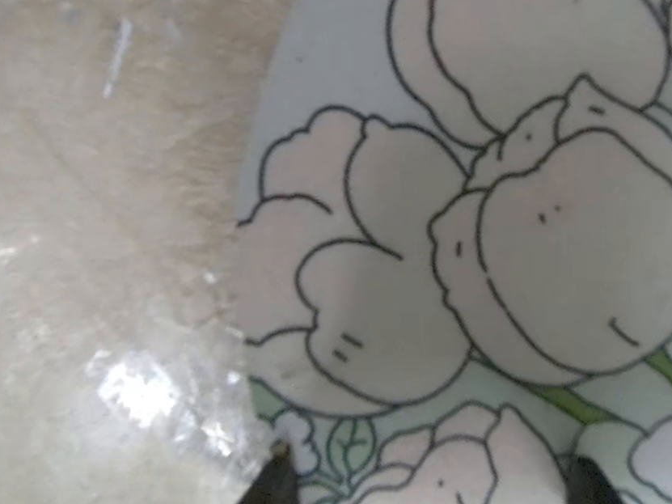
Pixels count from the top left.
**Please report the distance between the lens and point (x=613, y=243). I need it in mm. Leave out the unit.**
73

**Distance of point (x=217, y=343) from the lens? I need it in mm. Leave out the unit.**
90

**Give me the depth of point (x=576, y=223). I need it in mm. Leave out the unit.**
73

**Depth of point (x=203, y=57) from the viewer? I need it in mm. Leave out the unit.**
79

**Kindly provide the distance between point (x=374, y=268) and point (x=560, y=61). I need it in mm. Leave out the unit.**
38

